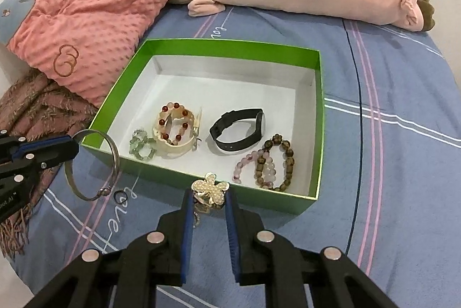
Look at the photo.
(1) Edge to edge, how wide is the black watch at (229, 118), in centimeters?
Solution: 6.9 cm.
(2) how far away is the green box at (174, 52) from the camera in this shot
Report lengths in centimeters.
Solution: 33.9 cm.
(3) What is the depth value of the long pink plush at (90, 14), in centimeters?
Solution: 34.7 cm.
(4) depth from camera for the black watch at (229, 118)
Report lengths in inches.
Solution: 11.6 in.
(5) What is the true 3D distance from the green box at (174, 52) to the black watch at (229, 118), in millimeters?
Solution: 150 mm.
